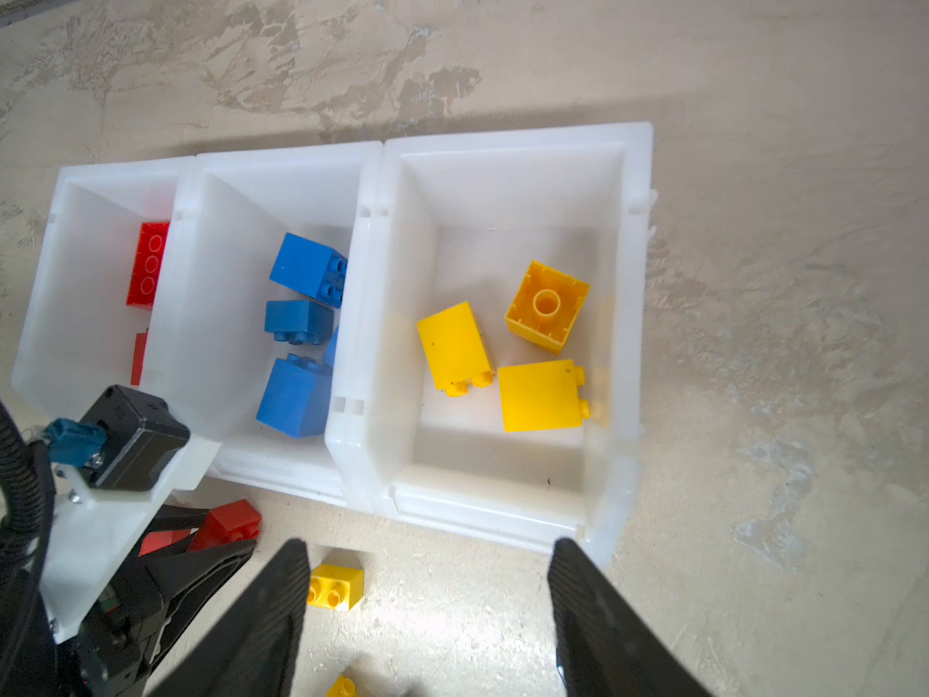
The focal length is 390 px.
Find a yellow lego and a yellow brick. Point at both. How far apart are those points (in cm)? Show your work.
Yellow lego: at (546, 306), depth ~ 20.5 cm
Yellow brick: at (542, 402), depth ~ 20.1 cm
Difference across the image ~ 4.7 cm
Depth difference = 20.5 - 20.1 = 0.4 cm
Straight-line distance = sqrt(difference across the image**2 + depth difference**2) = sqrt(4.7**2 + 0.4**2) = 4.7 cm
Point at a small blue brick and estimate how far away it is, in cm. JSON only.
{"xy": [310, 267], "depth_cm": 25.2}
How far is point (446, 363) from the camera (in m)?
0.217
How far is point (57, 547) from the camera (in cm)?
15.5
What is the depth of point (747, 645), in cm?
19.1
